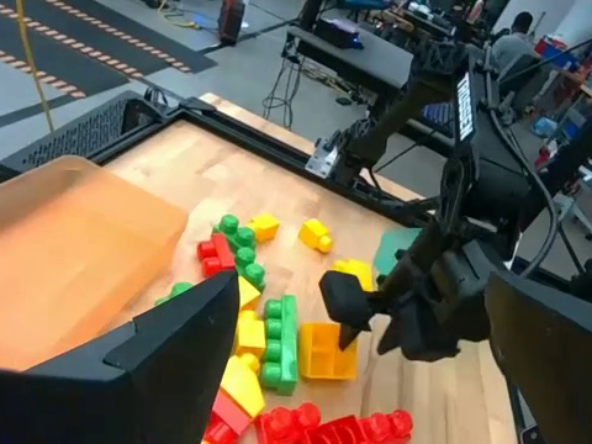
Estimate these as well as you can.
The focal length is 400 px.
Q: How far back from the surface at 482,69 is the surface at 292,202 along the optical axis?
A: 32.4 cm
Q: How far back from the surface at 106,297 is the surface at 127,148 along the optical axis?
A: 27.7 cm
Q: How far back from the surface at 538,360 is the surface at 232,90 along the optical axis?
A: 286.4 cm
